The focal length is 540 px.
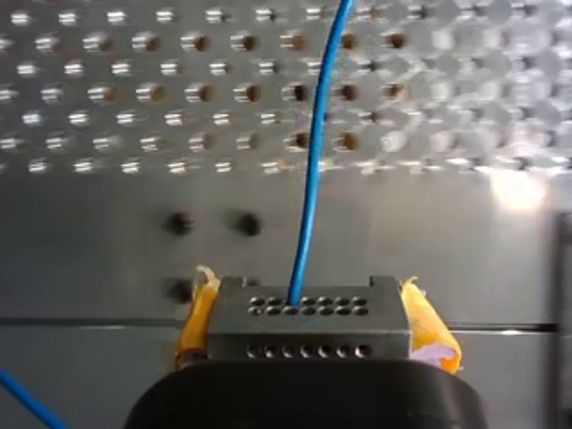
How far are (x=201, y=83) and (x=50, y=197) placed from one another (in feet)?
0.266

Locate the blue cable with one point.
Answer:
(311, 161)

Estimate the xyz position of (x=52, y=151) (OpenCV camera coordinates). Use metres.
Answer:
(-0.098, -0.027, 0.231)

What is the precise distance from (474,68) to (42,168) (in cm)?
18.3

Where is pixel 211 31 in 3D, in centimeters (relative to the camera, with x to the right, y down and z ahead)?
(-3.0, -7.4, 22.0)

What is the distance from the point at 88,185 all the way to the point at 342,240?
4.34 inches

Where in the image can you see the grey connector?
(310, 329)

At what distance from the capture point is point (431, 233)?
224mm

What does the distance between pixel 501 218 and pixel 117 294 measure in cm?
16.7

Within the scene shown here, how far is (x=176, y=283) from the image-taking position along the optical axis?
0.770ft

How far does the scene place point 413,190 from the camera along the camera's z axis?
0.731 ft

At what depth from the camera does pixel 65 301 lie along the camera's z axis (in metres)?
0.239

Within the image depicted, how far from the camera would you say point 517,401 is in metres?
0.231

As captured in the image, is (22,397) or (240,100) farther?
(22,397)

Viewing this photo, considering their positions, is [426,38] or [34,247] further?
[34,247]

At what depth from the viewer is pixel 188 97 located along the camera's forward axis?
0.736 ft

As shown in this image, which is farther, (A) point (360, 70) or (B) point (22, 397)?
(B) point (22, 397)

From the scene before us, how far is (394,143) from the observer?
0.221m

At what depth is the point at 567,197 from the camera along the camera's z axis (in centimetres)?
21.9
